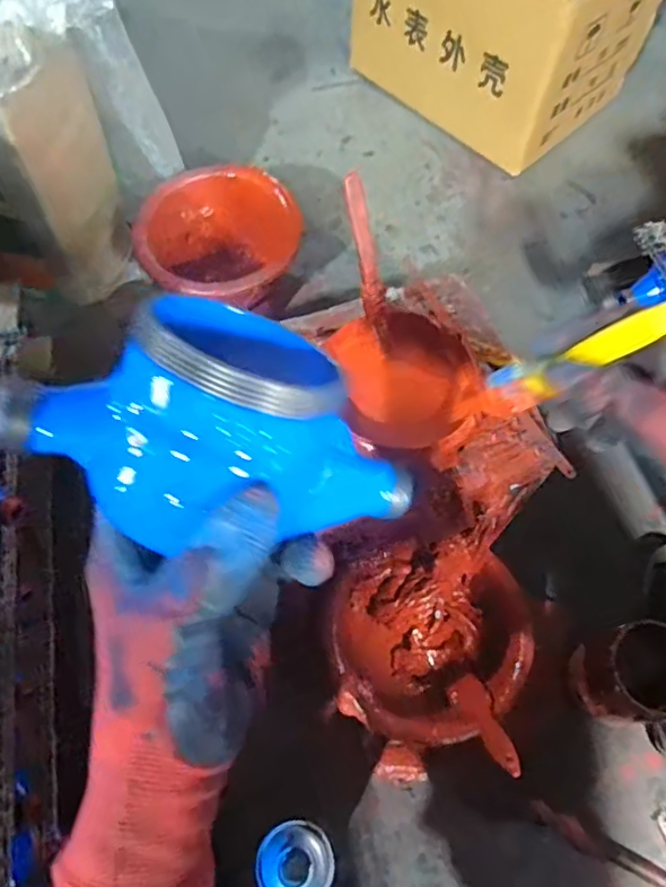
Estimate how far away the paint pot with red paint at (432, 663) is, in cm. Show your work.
Edge pixels: (327, 643), (535, 645)
True size ≈ 23.4 cm
Size in the image = √((535 − 327)² + (645 − 643)²) = 208 px
Focal length ≈ 630 px
Distance = focal length × true size / size in the image = 630 × 23.4 / 208 = 70.9 cm
